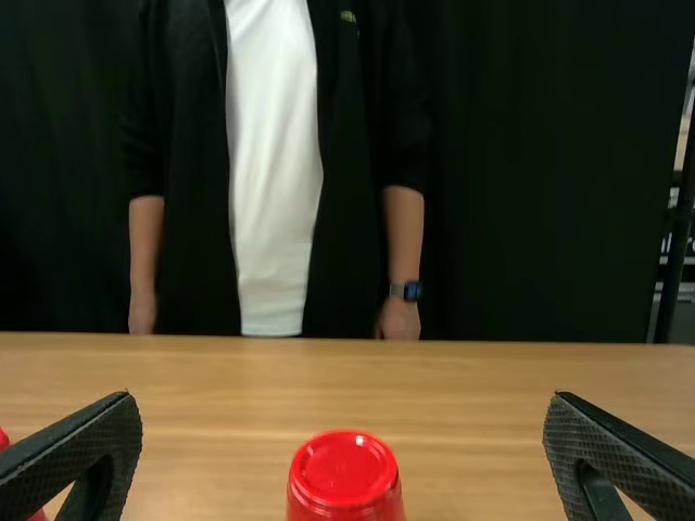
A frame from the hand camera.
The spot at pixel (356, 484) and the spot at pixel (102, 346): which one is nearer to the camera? the spot at pixel (356, 484)
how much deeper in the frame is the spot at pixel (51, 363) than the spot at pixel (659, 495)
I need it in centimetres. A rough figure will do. approx. 54cm
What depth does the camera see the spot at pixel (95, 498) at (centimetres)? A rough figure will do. approx. 8cm
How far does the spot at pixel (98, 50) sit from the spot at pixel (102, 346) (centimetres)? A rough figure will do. approx. 51cm
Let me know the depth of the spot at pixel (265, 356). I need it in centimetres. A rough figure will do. approx. 61cm
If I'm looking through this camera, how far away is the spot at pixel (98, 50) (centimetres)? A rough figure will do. approx. 73cm
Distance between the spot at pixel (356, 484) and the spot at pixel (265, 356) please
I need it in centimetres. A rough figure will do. approx. 40cm
